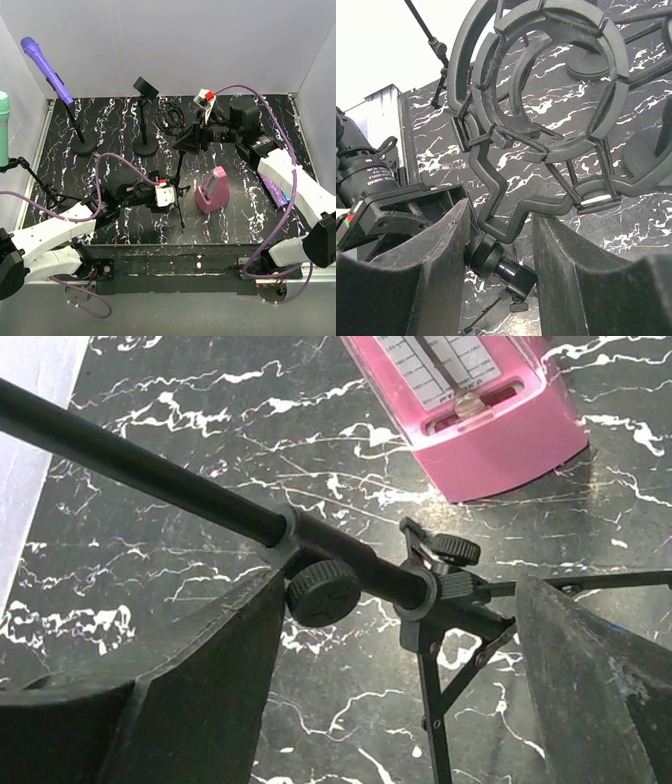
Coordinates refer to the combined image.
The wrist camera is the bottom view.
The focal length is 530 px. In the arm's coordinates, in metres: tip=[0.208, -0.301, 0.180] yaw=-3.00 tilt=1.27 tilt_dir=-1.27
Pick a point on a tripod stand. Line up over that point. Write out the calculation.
Tripod stand: pixel (147, 471)
Spot straight below the gripper: (542, 647)
Gap right in the image ≈ -0.044 m
Gap up in the image ≈ 0.023 m
Image right, in the arm's axes = (cos(yaw), sin(yaw)) = (cos(-3.00), sin(-3.00)) = (-0.990, -0.141)
Image up, in the arm's axes = (-sin(yaw), cos(yaw)) = (0.141, -0.990)
Move = gap right · image right + gap up · image up = -0.044 · (-0.990, -0.141) + 0.023 · (0.141, -0.990) = (0.047, -0.017) m
New position = tip + move = (0.208, -0.301) + (0.047, -0.017) = (0.255, -0.318) m
Length of the move = √(0.047² + (-0.017)²) = 0.050 m
Lined up before the move (within 0.02 m)? 0.050 ≥ 0.02, so no
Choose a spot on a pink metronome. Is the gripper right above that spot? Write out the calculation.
Pink metronome: pixel (429, 344)
Spot straight below the gripper: (542, 647)
Gap right in the image ≈ -0.012 m
Gap up in the image ≈ 0.123 m
Image right, in the arm's axes = (cos(yaw), sin(yaw)) = (cos(-3.00), sin(-3.00)) = (-0.990, -0.141)
Image up, in the arm's axes = (-sin(yaw), cos(yaw)) = (0.141, -0.990)
Move = gap right · image right + gap up · image up = -0.012 · (-0.990, -0.141) + 0.123 · (0.141, -0.990) = (0.029, -0.120) m
New position = tip + move = (0.208, -0.301) + (0.029, -0.120) = (0.237, -0.421) m
Length of the move = √(0.029² + (-0.120)²) = 0.123 m
Lined up (within 0.02 m)? 0.123 ≥ 0.02, so no
